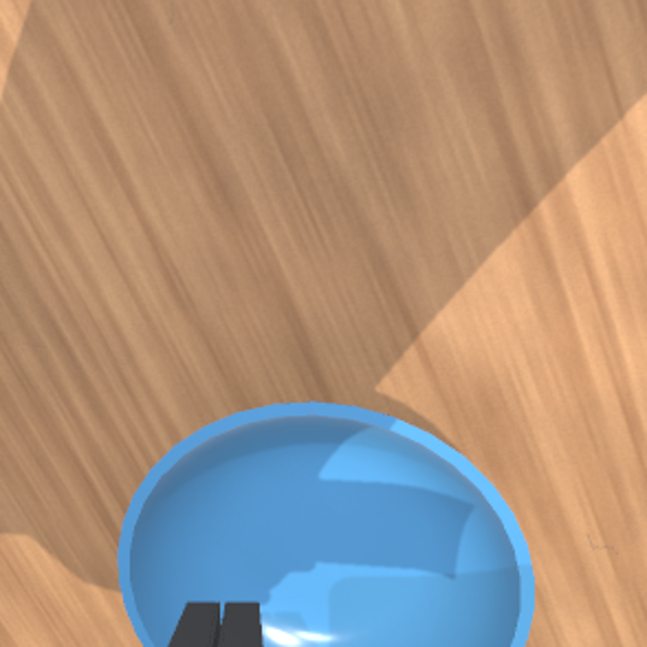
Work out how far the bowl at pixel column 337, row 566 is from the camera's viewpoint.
162 mm
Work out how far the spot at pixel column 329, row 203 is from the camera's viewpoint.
141 mm
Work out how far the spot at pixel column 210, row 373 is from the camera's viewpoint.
154 mm
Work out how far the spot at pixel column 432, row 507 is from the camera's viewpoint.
153 mm
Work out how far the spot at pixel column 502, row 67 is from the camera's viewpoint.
131 mm
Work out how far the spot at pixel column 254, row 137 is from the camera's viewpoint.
139 mm
